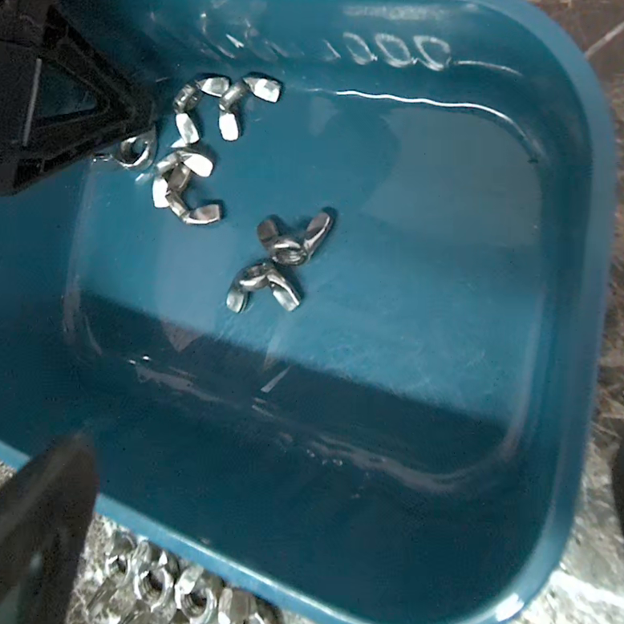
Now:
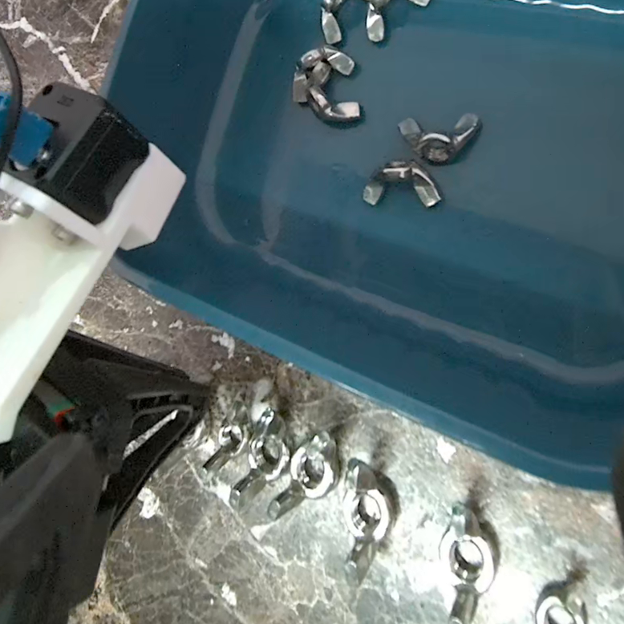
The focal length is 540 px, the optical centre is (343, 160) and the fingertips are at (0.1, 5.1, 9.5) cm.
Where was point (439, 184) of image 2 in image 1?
[297, 286]
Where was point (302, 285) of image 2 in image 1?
[172, 402]
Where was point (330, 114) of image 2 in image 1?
[191, 219]
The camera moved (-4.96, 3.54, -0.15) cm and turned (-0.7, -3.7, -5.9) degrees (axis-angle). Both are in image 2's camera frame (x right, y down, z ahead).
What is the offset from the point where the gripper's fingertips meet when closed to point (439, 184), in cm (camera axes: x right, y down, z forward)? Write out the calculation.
Match in image 1: (297, 286)
Lens distortion: small
Without the rotation = (297, 286) rotated by (0.7, 3.7, 5.9) degrees = (320, 275)
Shift in x = 320 - 439 = -119 px
Pixels from centre = 320 - 343 = -23 px
Depth = (focal length × move right - pixels from centre × move ahead) / shift = (540 × (-4.96) - (-23) × (-0.15)) / (-119) = (-2678.4 - 3.45) / (-119) = -2681.85 / (-119) = 22.5 cm
Right of the camera = (x - centre x) × depth / focal length = (439 - 343) × 22.5 / 540 = 4.0 cm
Down from the camera = (y - centre y) × depth / focal length = (184 - 160) × 22.5 / 540 = 1.0 cm
Offset = (right, down, depth) - fingertips = (4.0, 1.0, 22.5) - (0.1, 5.1, 9.5) = (3.9, -4.1, 13.0) cm
Would closing now pinch that exact spot? no
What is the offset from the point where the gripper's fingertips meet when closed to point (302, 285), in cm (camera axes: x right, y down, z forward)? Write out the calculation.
Match in image 1: (172, 402)
Lens distortion: small
Without the rotation = (172, 402) rotated by (0.7, 3.7, 5.9) degrees = (188, 373)
Shift in x = 188 - 302 = -114 px
Pixels from centre = 188 - 343 = -155 px
Depth = (focal length × move right - pixels from centre × move ahead) / shift = (540 × (-4.96) - (-155) × (-0.15)) / (-114) = (-2678.4 - 23.25) / (-114) = -2701.65 / (-114) = 23.7 cm
Right of the camera ≈ -1.8 cm
Down from the camera ≈ 5.1 cm
Offset = (right, down, depth) - fingertips = (-1.8, 5.1, 23.7) - (0.1, 5.1, 9.5) = (-1.9, 0.0, 14.2) cm
Would closing now pinch that exact spot? no
